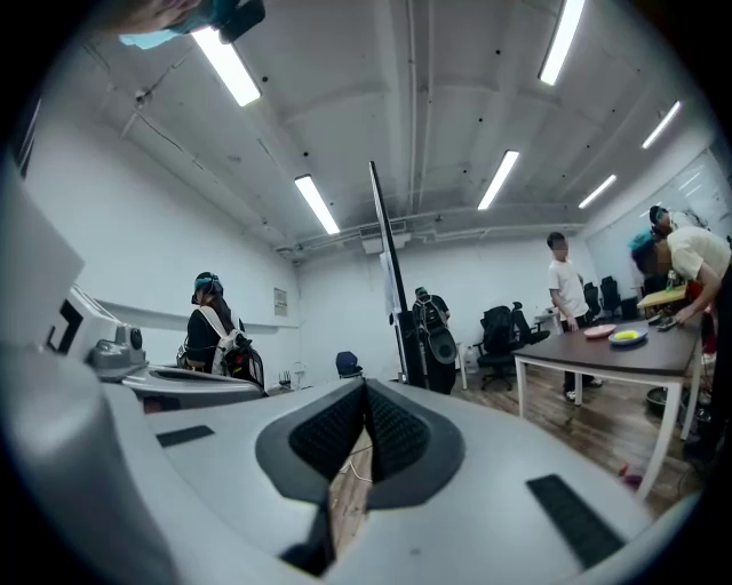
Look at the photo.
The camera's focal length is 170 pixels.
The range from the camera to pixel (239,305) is 7.3 ft.
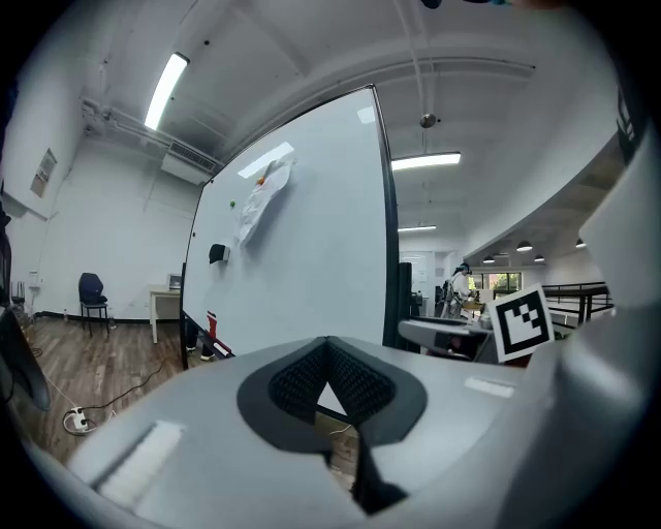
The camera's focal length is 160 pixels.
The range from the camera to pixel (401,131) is 6.5 ft.
